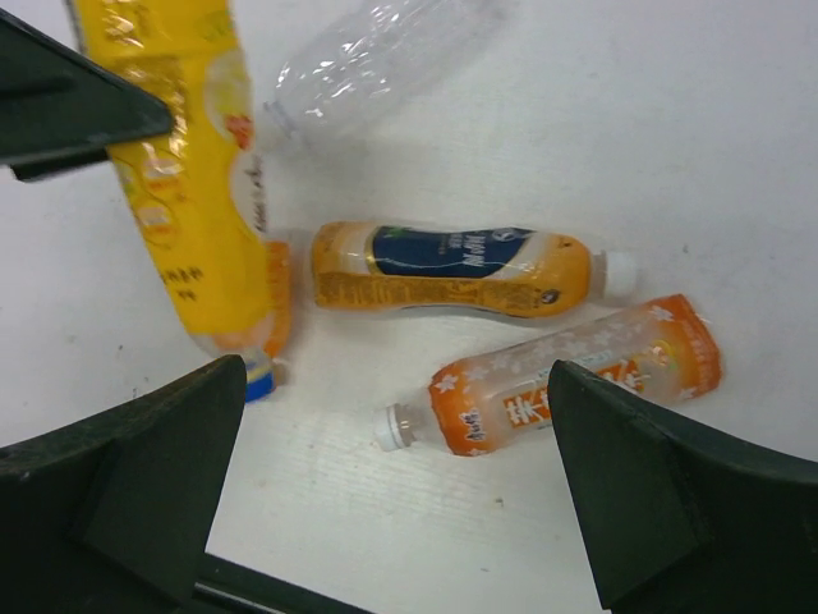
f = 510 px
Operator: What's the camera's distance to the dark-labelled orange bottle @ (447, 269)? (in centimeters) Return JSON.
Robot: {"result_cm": 32.4}
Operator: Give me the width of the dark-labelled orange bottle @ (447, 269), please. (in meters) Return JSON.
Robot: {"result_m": 0.050}
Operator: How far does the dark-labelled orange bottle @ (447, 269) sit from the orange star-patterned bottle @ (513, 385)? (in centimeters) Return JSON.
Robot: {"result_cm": 8.4}
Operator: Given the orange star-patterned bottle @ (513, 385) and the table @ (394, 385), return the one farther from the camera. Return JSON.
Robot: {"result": "table"}
